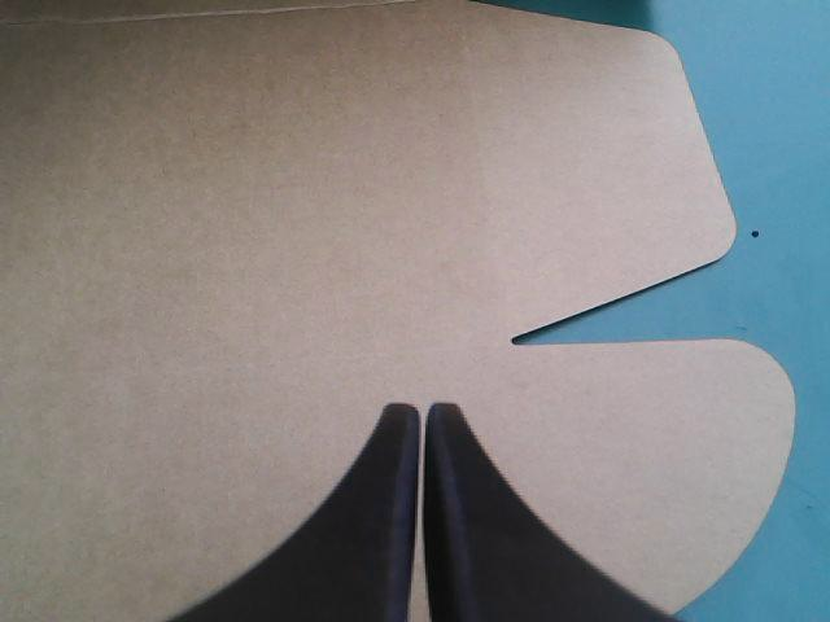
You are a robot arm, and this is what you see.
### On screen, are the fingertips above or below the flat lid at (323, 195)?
Below.

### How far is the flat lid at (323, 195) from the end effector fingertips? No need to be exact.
163 mm.

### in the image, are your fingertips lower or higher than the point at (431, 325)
Lower.

